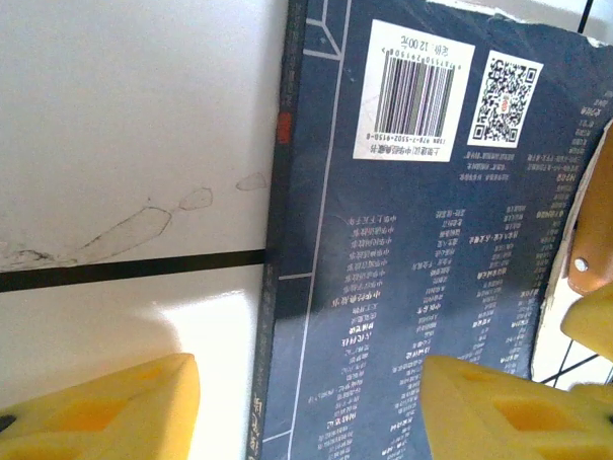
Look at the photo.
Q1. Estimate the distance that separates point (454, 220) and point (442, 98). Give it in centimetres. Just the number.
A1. 3.7

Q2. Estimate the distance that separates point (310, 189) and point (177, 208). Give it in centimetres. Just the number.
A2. 2.9

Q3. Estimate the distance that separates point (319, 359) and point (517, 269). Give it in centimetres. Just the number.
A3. 8.8

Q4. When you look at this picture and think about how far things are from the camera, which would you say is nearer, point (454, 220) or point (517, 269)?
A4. point (454, 220)

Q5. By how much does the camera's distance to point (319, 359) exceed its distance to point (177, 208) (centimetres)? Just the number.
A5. 2.6

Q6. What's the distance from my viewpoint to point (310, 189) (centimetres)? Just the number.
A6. 8.9

